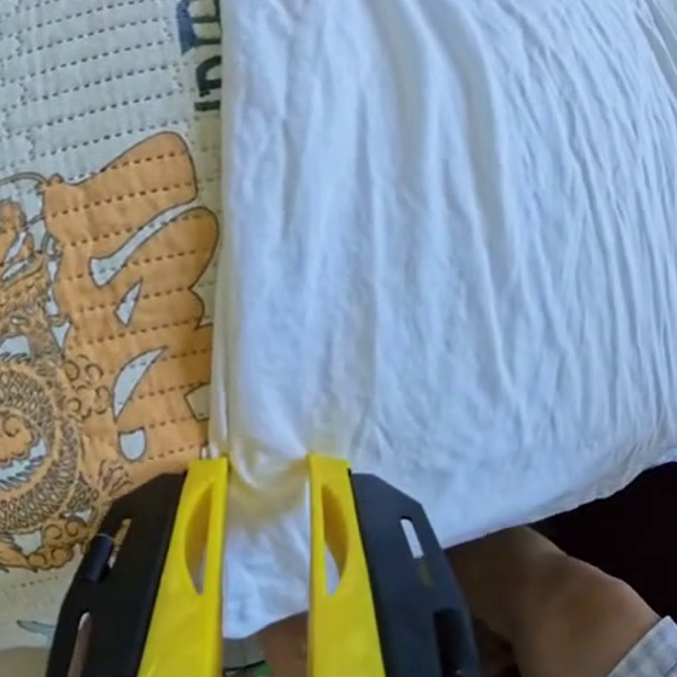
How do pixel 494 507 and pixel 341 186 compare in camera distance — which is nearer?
pixel 341 186

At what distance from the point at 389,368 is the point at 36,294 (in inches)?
6.37

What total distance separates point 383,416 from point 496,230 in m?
0.12

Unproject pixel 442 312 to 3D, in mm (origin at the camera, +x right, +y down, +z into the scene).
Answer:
(51, -14, 200)

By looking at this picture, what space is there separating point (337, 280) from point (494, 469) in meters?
0.15

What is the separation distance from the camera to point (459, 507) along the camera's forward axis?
22.3 centimetres

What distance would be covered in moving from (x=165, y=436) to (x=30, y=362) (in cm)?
6.9

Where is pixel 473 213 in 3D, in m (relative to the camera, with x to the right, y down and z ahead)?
(0.069, -0.066, 0.202)

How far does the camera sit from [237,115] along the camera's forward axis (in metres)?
0.16

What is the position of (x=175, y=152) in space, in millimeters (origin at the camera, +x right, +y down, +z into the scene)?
(-65, -84, 158)

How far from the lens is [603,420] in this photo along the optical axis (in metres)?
0.27

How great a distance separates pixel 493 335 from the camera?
0.704ft

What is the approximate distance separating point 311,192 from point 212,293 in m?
0.06

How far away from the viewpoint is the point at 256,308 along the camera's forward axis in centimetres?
16.4

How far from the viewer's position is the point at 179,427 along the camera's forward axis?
0.16 m

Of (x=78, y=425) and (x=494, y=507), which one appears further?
(x=494, y=507)

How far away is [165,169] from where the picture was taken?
157 millimetres

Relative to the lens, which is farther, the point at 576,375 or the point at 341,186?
the point at 576,375

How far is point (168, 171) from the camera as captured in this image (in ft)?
0.52

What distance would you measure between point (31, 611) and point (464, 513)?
0.26m

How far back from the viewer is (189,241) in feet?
0.53
